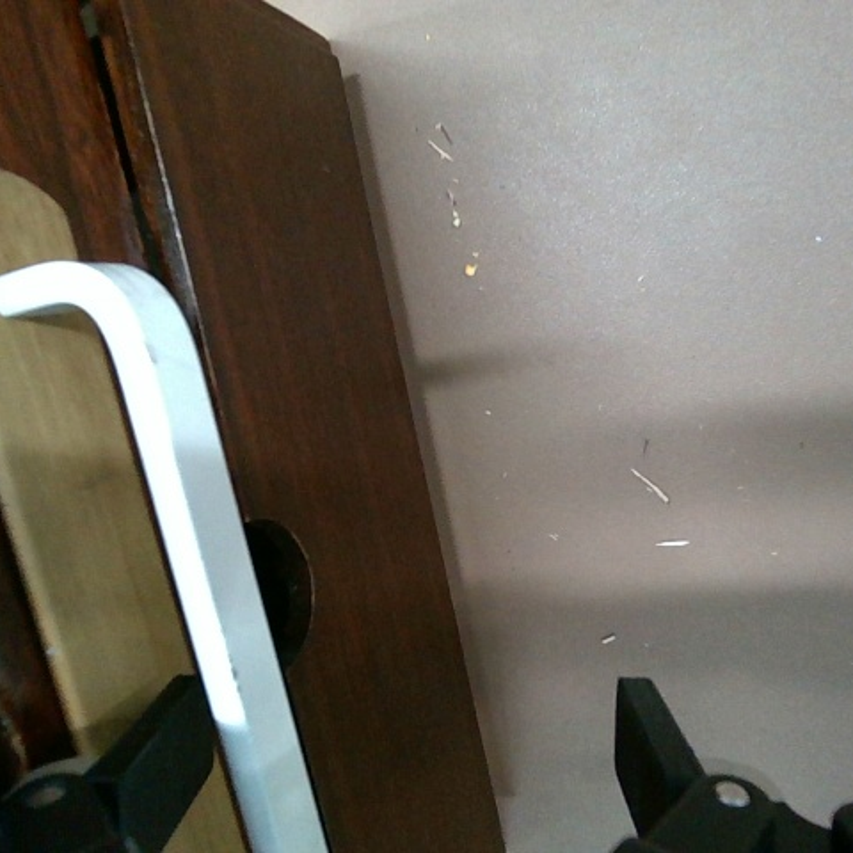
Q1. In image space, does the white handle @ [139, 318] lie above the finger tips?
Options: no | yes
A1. yes

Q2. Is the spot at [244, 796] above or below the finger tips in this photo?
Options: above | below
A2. below

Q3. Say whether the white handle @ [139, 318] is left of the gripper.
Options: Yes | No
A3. Yes

